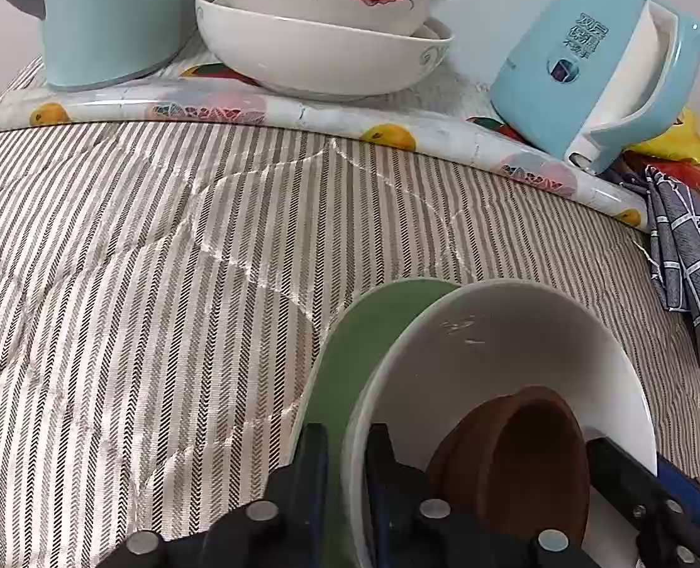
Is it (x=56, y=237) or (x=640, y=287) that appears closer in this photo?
(x=56, y=237)

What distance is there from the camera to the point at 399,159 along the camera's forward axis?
257 mm

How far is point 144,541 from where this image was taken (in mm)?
56

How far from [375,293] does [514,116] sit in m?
0.280

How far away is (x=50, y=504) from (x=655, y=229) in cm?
48.3

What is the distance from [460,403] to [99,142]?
265 mm

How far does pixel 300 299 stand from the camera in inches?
7.23

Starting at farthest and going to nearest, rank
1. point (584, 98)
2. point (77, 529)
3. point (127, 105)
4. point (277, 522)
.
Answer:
point (584, 98), point (127, 105), point (77, 529), point (277, 522)

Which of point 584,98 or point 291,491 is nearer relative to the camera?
point 291,491

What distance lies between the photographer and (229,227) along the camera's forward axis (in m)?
0.195

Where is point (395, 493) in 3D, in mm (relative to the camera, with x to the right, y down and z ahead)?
(10, 47, 77)

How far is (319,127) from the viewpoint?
0.790 feet

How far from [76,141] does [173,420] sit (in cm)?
20.6

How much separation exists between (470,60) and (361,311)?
0.385m

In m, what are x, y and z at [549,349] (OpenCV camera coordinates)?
(0.075, 0.023, 0.130)

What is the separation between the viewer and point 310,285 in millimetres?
189

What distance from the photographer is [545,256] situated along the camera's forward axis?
24.9cm

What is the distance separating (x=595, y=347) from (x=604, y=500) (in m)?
0.062

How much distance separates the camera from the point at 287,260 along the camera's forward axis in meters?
0.193

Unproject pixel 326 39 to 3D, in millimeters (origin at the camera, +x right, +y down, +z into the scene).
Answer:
(-13, -141, 188)

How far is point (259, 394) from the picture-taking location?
0.155 meters

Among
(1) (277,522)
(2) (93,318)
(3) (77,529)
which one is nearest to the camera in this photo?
(1) (277,522)
